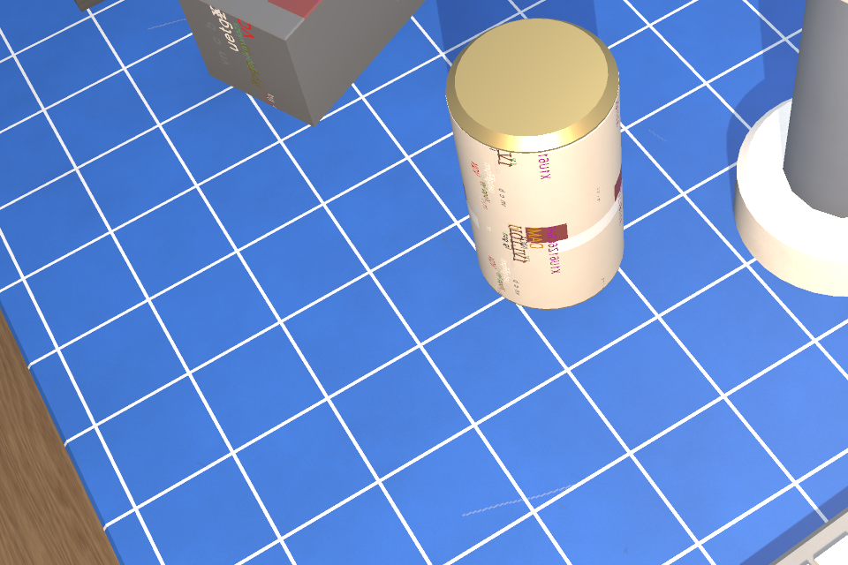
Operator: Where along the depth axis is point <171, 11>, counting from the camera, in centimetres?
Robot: 72.9 cm.
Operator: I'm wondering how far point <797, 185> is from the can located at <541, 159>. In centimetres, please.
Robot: 12.9 cm.
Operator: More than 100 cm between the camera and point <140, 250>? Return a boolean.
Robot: False
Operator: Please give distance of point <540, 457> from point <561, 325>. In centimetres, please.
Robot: 6.4 cm.
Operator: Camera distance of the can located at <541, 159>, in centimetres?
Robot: 50.1 cm.
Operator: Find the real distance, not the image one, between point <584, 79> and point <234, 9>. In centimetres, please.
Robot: 20.1 cm.
